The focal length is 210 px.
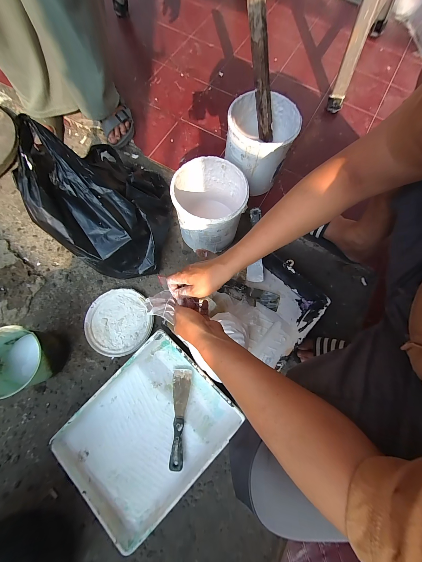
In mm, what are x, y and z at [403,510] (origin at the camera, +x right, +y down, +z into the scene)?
(134, 160, 144)

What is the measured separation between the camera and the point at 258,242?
347mm

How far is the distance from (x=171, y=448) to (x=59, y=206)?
61.6 centimetres

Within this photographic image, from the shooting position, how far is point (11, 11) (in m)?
0.49

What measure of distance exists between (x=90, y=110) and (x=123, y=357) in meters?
0.76

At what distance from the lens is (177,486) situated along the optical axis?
45.3 centimetres

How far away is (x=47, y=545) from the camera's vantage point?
0.40m

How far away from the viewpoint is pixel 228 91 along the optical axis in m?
0.80

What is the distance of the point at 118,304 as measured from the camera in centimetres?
59.1

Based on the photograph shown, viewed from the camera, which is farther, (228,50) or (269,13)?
(269,13)

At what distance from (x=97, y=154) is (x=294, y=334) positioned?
2.536 feet

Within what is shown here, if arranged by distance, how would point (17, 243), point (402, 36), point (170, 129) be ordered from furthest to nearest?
1. point (402, 36)
2. point (170, 129)
3. point (17, 243)

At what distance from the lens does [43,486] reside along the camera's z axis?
0.48 metres

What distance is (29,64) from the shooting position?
59.2 cm

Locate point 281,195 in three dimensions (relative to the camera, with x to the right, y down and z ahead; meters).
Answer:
(0.233, -0.284, 0.684)

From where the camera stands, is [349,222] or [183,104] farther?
[183,104]

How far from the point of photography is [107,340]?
0.56 meters

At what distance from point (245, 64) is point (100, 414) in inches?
51.90

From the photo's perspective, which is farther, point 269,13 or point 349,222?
point 269,13

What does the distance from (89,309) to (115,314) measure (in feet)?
0.24

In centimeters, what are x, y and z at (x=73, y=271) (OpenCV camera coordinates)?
(-41.5, -2.7, 62.3)

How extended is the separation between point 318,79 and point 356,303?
902 mm

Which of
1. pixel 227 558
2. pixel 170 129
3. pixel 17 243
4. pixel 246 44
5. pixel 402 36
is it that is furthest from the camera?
pixel 402 36
